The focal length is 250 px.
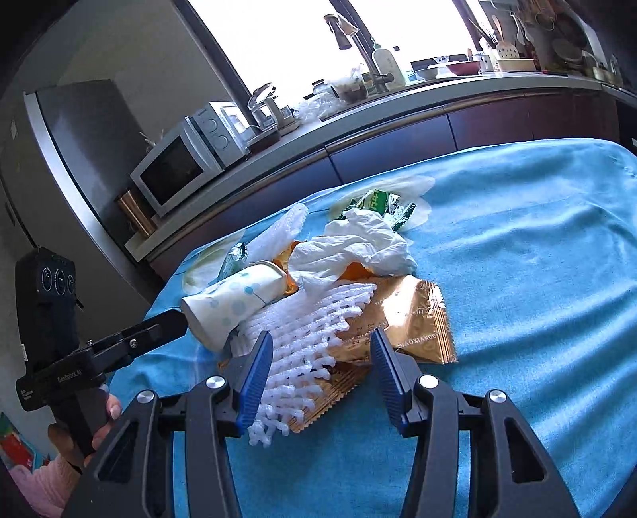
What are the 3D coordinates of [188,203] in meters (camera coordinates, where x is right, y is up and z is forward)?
(-0.410, 0.226, 0.660)

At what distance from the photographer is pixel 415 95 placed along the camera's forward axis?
1.448 feet

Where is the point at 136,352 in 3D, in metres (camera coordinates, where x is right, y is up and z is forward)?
(-0.110, -0.045, 0.110)

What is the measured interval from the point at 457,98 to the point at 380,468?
0.732m

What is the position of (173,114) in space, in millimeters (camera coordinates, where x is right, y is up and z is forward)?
(-726, 797, 852)

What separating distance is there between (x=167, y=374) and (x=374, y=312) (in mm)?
249

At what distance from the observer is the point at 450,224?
7.83 inches

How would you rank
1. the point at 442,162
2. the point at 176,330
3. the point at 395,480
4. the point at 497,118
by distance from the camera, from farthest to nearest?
1. the point at 497,118
2. the point at 442,162
3. the point at 176,330
4. the point at 395,480

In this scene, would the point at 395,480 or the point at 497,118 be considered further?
the point at 497,118

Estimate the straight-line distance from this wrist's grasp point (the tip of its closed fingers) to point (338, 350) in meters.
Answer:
0.010

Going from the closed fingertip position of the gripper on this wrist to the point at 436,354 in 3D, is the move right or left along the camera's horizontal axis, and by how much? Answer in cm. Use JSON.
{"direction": "right", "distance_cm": 5.8}

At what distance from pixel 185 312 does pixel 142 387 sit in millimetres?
195

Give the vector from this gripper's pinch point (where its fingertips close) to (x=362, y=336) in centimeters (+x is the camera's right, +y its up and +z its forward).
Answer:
(2.2, 0.3, 0.4)

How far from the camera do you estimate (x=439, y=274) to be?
16.9 cm

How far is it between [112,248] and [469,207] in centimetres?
98.1

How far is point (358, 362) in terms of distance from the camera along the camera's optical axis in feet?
0.422

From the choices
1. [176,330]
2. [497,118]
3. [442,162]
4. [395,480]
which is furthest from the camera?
[497,118]

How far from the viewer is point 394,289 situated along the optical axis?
152 millimetres

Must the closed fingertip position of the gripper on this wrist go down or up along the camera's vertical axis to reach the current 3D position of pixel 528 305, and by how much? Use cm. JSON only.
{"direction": "up", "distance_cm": 1.8}

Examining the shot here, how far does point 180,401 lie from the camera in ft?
0.230

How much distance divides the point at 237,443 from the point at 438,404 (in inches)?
5.81

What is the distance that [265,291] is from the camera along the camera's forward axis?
0.186m

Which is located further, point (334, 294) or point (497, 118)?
point (497, 118)

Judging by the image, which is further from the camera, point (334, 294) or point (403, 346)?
point (334, 294)

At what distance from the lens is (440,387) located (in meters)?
0.071

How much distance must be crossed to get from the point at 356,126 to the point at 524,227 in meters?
0.480

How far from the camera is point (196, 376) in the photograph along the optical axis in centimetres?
20.9
